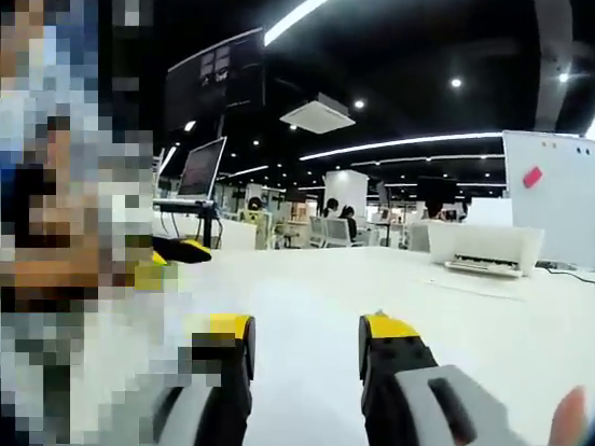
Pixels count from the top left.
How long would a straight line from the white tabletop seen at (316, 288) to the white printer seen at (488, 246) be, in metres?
0.600
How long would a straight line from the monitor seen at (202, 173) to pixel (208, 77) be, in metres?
0.432
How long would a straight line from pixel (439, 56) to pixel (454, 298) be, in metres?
2.844
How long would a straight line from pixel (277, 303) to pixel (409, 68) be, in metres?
3.098
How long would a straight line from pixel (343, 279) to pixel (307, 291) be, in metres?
0.123
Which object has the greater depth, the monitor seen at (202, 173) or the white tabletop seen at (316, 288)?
monitor
